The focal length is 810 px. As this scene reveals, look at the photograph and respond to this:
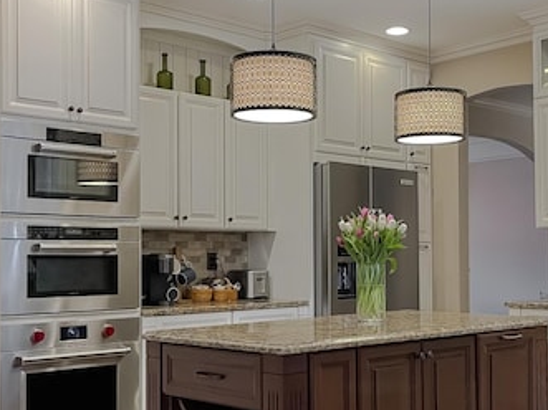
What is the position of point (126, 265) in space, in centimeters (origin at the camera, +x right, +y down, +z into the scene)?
(-78, 32, 438)

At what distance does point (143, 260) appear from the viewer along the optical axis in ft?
16.3

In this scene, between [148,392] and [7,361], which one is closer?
[148,392]

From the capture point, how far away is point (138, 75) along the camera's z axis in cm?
457

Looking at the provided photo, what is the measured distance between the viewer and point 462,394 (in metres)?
3.12

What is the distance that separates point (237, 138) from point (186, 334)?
247cm

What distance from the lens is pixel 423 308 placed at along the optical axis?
5.90 m

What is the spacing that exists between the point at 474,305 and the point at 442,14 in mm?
5952

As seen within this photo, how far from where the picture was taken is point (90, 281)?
4249 millimetres

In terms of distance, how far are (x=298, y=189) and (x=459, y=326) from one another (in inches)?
92.1

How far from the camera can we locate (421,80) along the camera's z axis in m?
6.16

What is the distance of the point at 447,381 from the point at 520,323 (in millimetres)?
534

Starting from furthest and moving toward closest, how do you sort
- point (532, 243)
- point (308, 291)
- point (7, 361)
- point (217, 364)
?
point (532, 243) → point (308, 291) → point (7, 361) → point (217, 364)

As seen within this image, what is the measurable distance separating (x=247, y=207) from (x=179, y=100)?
82cm

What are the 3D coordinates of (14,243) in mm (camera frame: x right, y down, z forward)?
(-1242, 189, 3981)

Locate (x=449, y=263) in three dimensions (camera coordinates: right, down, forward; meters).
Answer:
(1.32, 0.44, 6.04)

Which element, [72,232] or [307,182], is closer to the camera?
[72,232]

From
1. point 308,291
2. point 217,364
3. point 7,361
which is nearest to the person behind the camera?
point 217,364

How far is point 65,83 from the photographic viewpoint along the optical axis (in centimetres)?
425

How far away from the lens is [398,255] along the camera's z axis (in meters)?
5.67

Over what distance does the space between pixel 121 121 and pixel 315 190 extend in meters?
1.45

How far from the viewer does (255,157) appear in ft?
17.6
